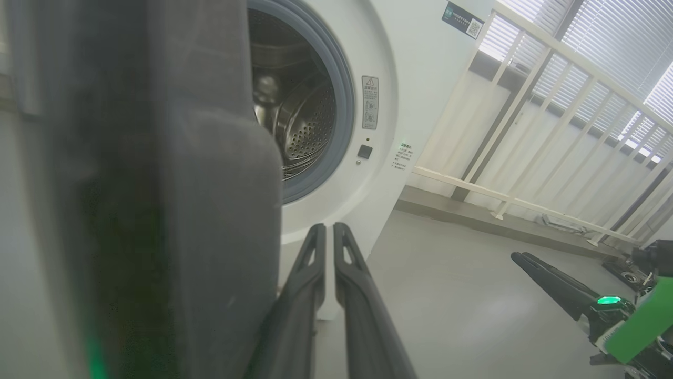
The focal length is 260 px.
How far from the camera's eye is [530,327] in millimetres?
953

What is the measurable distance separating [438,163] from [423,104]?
1220mm

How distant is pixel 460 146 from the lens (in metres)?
1.485

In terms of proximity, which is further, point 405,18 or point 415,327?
point 415,327

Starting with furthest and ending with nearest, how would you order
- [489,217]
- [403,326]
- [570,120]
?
[489,217] → [570,120] → [403,326]

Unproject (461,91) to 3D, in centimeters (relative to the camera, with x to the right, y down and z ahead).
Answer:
(64.9, -58.2, 130.8)

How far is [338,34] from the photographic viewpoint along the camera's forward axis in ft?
1.184

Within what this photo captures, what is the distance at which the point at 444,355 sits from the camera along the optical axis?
0.724 meters

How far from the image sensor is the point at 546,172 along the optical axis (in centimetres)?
152.2

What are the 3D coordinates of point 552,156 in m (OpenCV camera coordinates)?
(1.278, -0.284, 1.473)

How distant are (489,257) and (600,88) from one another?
3.516 ft

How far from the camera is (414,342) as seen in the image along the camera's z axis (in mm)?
728

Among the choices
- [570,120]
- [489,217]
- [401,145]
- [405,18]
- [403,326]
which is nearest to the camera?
[405,18]

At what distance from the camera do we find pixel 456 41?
36.6 cm

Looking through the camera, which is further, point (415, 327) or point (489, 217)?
point (489, 217)

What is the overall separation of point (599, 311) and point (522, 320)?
96.2 cm

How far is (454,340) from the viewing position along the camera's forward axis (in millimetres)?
785

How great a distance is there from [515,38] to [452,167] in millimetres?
694

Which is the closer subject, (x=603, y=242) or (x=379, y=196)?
(x=379, y=196)

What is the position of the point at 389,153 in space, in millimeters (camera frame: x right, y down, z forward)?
(94, -89, 448)

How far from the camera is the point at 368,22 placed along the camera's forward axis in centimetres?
35.6

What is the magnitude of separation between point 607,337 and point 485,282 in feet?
3.405

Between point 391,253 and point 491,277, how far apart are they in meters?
0.518
